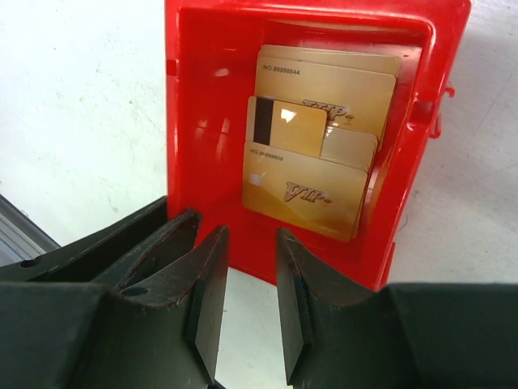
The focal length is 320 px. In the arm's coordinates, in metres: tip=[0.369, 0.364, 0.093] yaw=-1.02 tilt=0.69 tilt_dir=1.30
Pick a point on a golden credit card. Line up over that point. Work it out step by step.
Golden credit card: at (306, 192)
Going straight down, the gripper lands at: (310, 184)
Gap right in the picture ≈ -0.002 m
Gap up in the picture ≈ -0.007 m
Picture right, in the arm's axes = (cos(yaw), sin(yaw)) = (cos(-1.02), sin(-1.02)) = (0.523, -0.852)
Picture up, in the arm's axes = (-sin(yaw), cos(yaw)) = (0.852, 0.523)
Move = gap right · picture right + gap up · picture up = -0.002 · (0.523, -0.852) + (-0.007) · (0.852, 0.523) = (-0.007, -0.002) m
Goal = tip + move = (0.369, 0.364) + (-0.007, -0.002) = (0.362, 0.362) m
Length of the move = √((-0.007)² + (-0.002)²) = 0.007 m
Lined up before the move (within 0.02 m)? 0.007 < 0.02, so yes
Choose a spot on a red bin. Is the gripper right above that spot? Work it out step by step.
Red bin: at (214, 38)
Going straight down, the gripper lands at: (310, 184)
Gap right in the picture ≈ -0.040 m
Gap up in the picture ≈ 0.086 m
Picture right, in the arm's axes = (cos(yaw), sin(yaw)) = (cos(-1.02), sin(-1.02)) = (0.523, -0.852)
Picture up, in the arm's axes = (-sin(yaw), cos(yaw)) = (0.852, 0.523)
Move = gap right · picture right + gap up · picture up = -0.040 · (0.523, -0.852) + 0.086 · (0.852, 0.523) = (0.052, 0.079) m
Goal = tip + move = (0.369, 0.364) + (0.052, 0.079) = (0.421, 0.443) m
Length of the move = √(0.052² + 0.079²) = 0.095 m
Lined up (within 0.02 m)? 0.095 ≥ 0.02, so no
